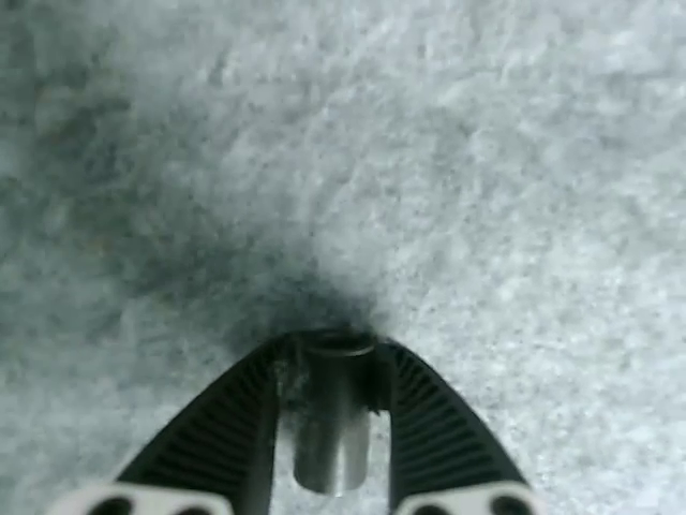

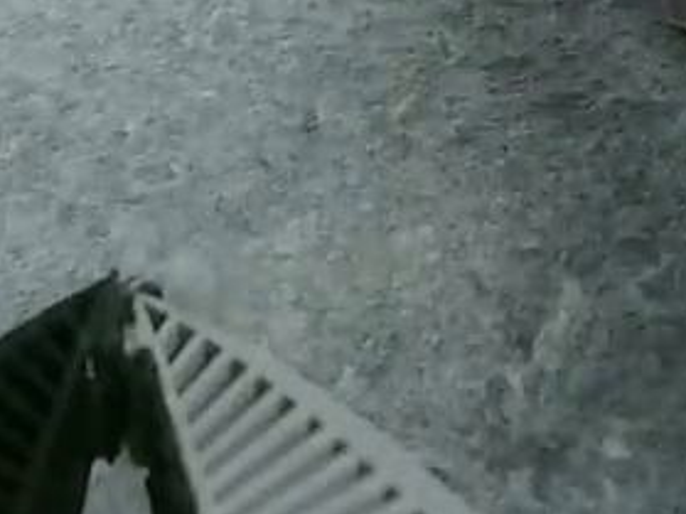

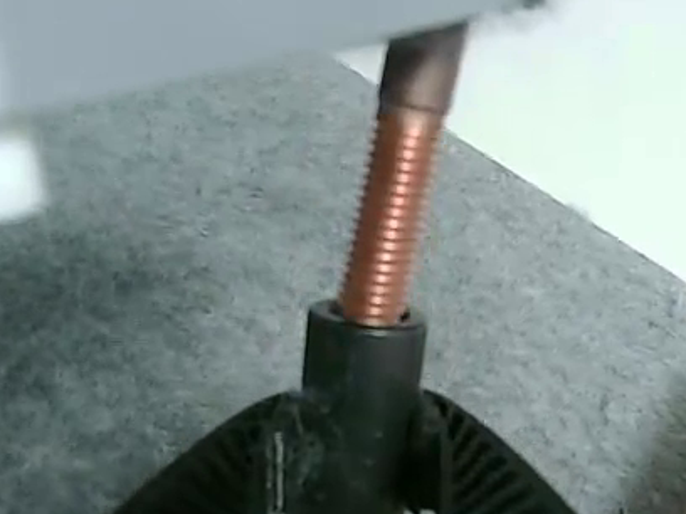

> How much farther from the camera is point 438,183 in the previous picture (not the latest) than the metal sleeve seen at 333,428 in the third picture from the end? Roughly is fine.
164 millimeters
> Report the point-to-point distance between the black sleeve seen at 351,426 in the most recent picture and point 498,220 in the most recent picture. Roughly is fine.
348 millimeters
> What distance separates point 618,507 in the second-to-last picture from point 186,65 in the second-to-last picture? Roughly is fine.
174 millimeters
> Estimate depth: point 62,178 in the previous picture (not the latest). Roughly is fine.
294 millimeters
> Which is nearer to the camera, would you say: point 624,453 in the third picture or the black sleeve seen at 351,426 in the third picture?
the black sleeve seen at 351,426 in the third picture
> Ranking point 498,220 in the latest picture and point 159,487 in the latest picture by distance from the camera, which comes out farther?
point 498,220 in the latest picture
